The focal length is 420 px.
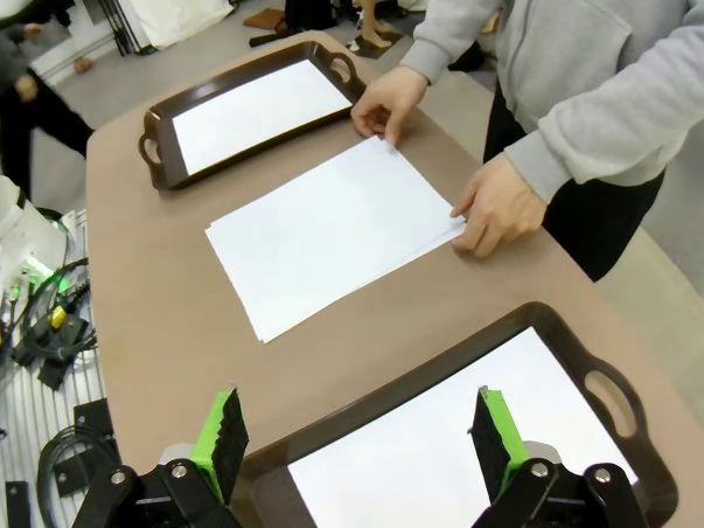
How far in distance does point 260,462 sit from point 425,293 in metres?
0.259

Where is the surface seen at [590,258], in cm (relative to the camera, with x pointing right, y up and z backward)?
(46.2, 1.3, -72.4)

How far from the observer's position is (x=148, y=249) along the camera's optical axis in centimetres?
57.6

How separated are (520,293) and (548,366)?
0.312 ft

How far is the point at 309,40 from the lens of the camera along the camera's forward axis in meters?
0.802

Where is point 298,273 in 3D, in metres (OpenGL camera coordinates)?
(-0.067, -0.012, -0.517)

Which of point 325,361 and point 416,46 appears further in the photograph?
point 416,46

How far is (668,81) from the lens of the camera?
0.309 metres

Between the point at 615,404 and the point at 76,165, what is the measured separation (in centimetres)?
298.7

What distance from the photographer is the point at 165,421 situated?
43.0cm

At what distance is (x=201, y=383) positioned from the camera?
45.2 cm

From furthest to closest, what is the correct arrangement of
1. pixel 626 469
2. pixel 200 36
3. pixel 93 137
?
pixel 200 36 > pixel 93 137 > pixel 626 469

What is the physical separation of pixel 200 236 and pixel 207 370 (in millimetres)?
205

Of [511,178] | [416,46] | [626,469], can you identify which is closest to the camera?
[626,469]

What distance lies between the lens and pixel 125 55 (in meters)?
3.234

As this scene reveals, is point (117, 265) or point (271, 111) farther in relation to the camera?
point (271, 111)

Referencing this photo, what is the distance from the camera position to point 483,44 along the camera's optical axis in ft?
7.540

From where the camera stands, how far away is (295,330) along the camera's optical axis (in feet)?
1.558

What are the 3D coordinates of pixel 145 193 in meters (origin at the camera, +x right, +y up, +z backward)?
(-0.351, 0.122, -0.647)

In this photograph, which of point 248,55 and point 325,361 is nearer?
point 325,361

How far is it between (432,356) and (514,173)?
0.728 feet

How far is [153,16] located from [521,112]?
356.8 cm

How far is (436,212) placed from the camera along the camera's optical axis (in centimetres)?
54.1
